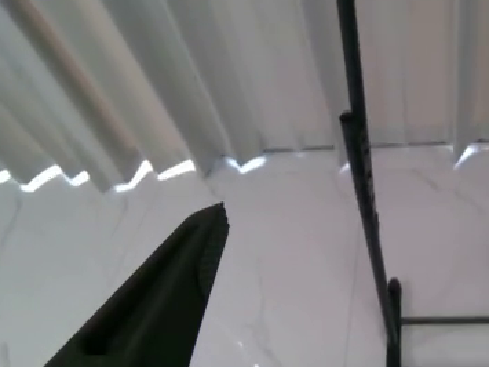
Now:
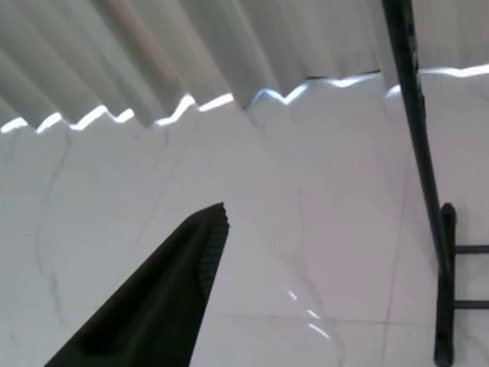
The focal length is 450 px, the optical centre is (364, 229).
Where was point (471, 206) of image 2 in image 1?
[414, 281]
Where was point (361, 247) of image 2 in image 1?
[317, 317]
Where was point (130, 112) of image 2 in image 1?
[85, 175]
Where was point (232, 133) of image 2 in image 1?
[191, 201]
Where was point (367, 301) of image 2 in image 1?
out of view
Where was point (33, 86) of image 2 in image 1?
out of view
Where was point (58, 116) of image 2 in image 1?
[6, 175]
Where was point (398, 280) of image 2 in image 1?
[351, 349]
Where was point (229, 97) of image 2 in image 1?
[189, 165]
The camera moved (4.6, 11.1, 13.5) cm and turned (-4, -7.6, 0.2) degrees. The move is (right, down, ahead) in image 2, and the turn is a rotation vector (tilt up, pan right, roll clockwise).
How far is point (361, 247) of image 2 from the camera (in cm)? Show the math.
In image 1: (317, 317)
Lens distortion: small
Corrected for the turn = (317, 317) rotated by (4, 7.6, -0.2) degrees = (377, 284)
Parallax in y = 284 - 247 = 37 px
Pixels from centre = 284 - 229 = 55 px
Depth = (focal length · move down - pixels from centre · move ahead) / parallax = (450 · 11.1 - 55 · 13.5) / 37 = (4995 - 742.5) / 37 = 4252.5 / 37 = 114.9 cm
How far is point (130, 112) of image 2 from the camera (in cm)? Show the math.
In image 1: (85, 175)
Lens distortion: small
Corrected for the turn = (85, 175) rotated by (4, 7.6, -0.2) degrees = (159, 148)
Parallax in y = 148 - 112 = 36 px
Pixels from centre = 148 - 229 = -81 px
Depth = (focal length · move down - pixels from centre · move ahead) / parallax = (450 · 11.1 - (-81) · 13.5) / 36 = (4995 - (-1093.5)) / 36 = 6088.5 / 36 = 169.1 cm
